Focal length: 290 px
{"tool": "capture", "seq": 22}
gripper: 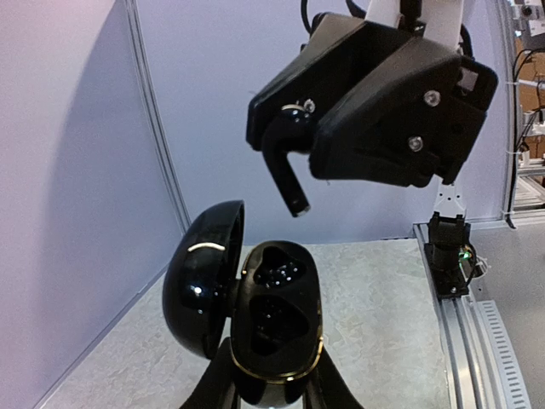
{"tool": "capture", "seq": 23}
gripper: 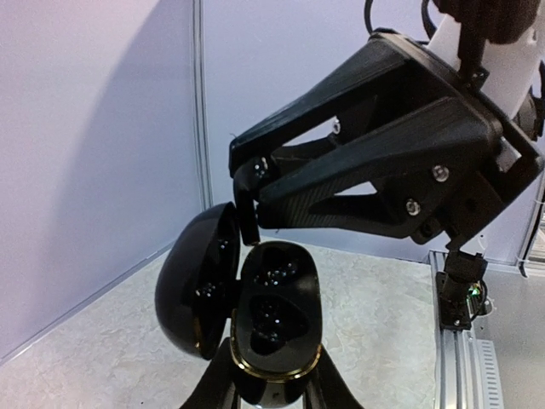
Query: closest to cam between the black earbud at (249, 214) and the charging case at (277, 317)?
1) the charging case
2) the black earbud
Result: 1
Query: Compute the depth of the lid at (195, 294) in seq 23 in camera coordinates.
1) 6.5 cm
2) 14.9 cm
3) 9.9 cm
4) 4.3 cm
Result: 1
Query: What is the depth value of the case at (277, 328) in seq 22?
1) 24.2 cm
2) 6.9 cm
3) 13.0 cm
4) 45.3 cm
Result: 2
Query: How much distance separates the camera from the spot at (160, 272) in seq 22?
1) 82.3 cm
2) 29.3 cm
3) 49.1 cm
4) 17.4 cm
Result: 1
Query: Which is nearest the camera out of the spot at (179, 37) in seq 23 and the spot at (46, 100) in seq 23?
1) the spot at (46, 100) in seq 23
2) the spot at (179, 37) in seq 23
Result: 1
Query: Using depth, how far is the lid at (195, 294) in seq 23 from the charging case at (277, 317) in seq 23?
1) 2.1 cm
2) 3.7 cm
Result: 1
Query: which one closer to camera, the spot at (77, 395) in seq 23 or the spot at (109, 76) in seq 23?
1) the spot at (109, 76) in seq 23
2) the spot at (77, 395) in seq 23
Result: 2
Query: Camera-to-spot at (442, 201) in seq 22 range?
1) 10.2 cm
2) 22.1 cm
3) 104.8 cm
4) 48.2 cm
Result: 4
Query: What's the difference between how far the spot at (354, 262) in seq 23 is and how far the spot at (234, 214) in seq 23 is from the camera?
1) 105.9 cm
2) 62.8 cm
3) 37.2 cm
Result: 2
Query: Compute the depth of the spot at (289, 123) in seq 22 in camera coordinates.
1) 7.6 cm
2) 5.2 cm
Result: 1
